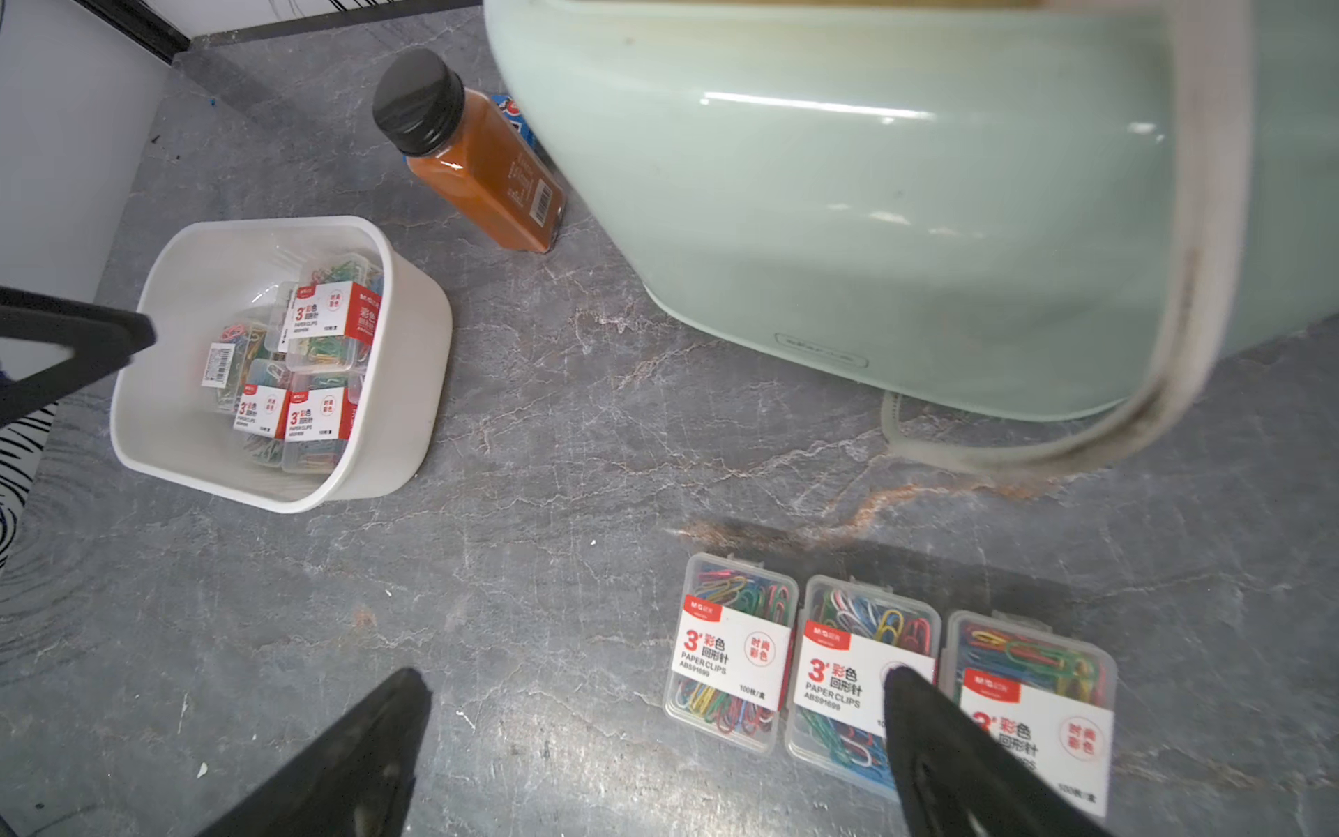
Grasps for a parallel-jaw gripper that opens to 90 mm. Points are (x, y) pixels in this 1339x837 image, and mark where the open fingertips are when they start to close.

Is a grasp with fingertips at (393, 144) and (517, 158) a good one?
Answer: Yes

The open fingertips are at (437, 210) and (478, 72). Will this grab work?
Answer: Yes

